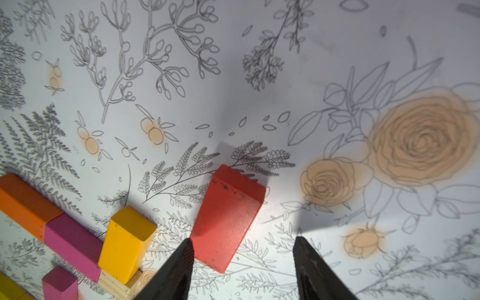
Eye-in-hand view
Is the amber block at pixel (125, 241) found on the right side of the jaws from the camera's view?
Nope.
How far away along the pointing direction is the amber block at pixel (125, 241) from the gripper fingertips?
0.7 in.
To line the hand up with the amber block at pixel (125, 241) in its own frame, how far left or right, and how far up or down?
3.3 in to the left, 0.8 in down.
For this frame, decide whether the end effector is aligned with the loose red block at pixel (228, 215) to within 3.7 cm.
Yep.
